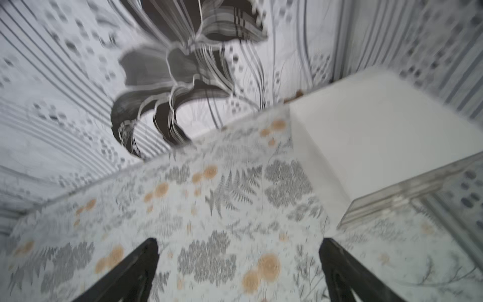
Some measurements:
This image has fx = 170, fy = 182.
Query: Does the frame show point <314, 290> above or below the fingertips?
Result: Below.
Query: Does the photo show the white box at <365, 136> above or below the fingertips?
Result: Above.
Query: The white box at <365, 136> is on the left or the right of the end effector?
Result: Right.
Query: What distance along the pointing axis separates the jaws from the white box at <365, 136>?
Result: 14.1 centimetres.
